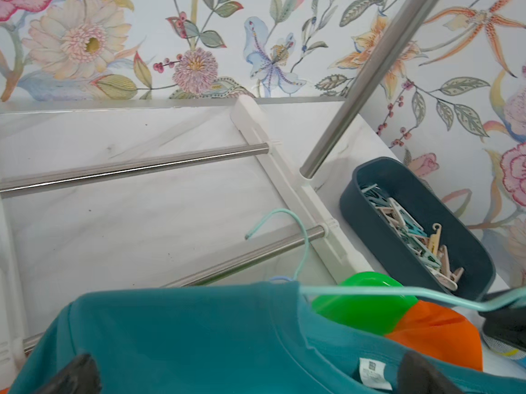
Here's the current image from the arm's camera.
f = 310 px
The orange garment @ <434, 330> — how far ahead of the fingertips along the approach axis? 6.2 inches.
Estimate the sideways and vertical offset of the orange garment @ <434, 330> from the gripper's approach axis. Right by 7.3 inches, down by 6.4 inches.
